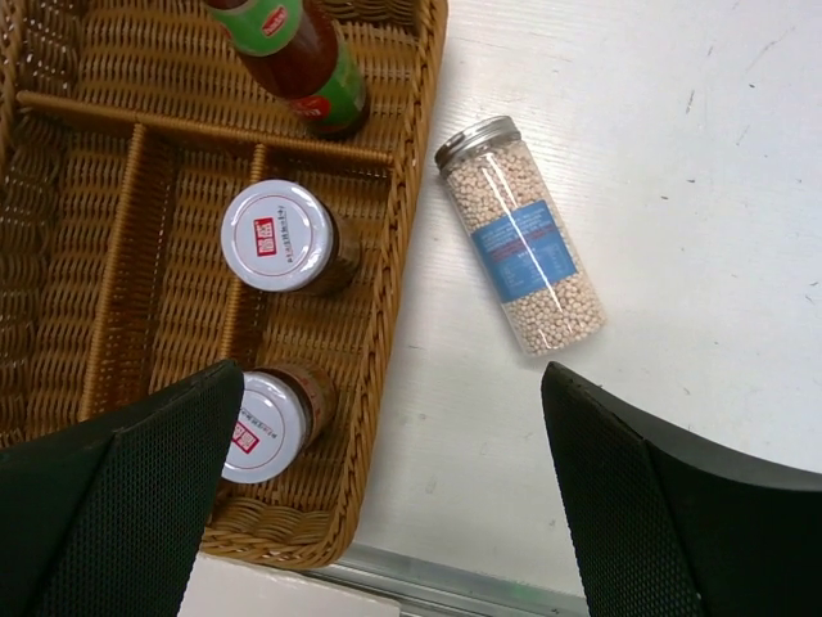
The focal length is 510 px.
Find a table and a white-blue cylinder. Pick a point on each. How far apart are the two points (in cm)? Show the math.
Table: pixel (719, 193), depth ≈ 35.3 cm
White-blue cylinder: pixel (525, 255), depth ≈ 30.8 cm
Gap across the image ≈ 15.7 cm
Depth gap = 35.3 - 30.8 = 4.5 cm
Distance = √(gap across the image² + depth gap²) = √(15.7² + 4.5²) = 16.3 cm
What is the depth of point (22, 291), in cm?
36.8
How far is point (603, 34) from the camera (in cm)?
35.7
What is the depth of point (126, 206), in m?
0.329
